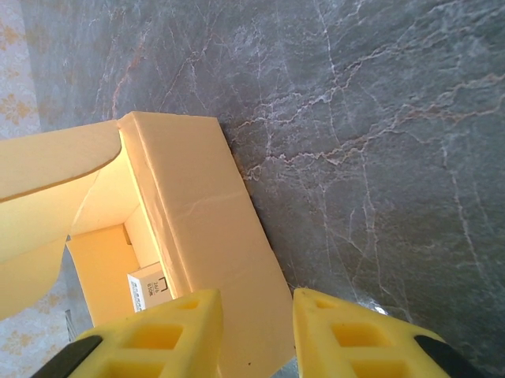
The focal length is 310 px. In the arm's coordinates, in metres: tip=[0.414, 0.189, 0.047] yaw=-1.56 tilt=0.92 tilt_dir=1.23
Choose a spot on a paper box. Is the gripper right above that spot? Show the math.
Paper box: pixel (144, 188)
Going straight down, the gripper lands at: (314, 276)
Gap right in the image ≈ -0.038 m
Gap up in the image ≈ 0.031 m
Image right, in the arm's axes = (cos(yaw), sin(yaw)) = (cos(-1.56), sin(-1.56)) = (0.011, -1.000)
Image up, in the arm's axes = (-sin(yaw), cos(yaw)) = (1.000, 0.011)
Move = gap right × image right + gap up × image up = -0.038 × (0.011, -1.000) + 0.031 × (1.000, 0.011) = (0.031, 0.038) m
New position = tip + move = (0.414, 0.189) + (0.031, 0.038) = (0.445, 0.227) m
Distance to move = √(0.031² + 0.038²) = 0.049 m
Lined up (within 0.02 m)? 0.049 ≥ 0.02, so no
